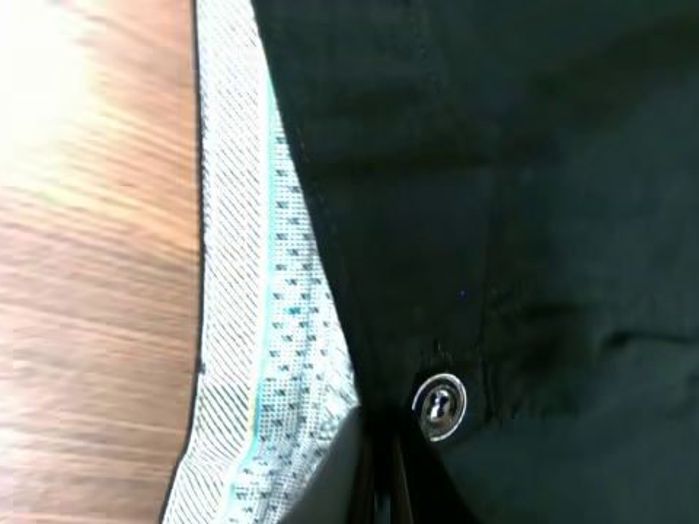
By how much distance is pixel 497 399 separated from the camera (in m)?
0.184

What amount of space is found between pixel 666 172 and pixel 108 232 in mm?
202

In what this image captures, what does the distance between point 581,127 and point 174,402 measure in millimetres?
174

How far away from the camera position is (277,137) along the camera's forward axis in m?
0.149

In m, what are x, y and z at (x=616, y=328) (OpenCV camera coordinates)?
(0.110, 0.027, 0.185)

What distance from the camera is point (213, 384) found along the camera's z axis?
0.163m

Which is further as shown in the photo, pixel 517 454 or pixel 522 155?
pixel 517 454

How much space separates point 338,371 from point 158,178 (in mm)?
84

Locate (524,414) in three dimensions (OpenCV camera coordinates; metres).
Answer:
(0.072, 0.062, 0.188)

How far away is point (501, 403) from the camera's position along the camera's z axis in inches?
7.29

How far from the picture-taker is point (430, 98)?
15.7 centimetres

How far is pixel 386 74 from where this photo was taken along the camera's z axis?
0.501 ft

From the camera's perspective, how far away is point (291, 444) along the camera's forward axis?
16.3cm

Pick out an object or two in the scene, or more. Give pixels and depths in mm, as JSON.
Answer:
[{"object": "metal button", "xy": [440, 403], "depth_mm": 179}]

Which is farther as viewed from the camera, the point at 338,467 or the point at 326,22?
the point at 326,22

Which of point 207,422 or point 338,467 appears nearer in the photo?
point 338,467

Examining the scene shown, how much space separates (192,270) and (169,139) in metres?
0.041

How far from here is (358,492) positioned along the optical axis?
6.4 cm
